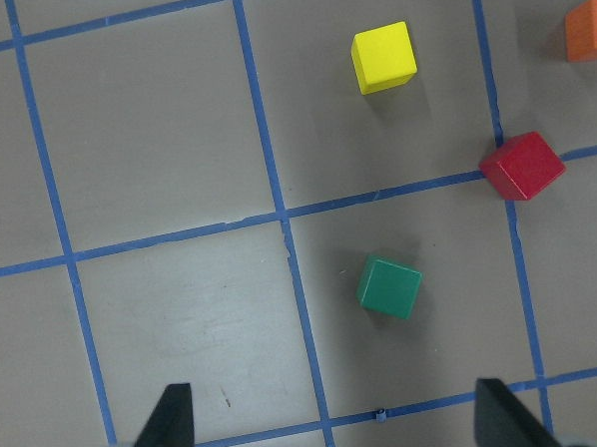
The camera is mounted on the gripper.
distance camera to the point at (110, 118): 50 cm
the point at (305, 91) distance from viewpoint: 49 cm
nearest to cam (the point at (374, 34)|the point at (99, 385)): the point at (374, 34)
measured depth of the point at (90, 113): 50 cm
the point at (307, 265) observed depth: 50 cm
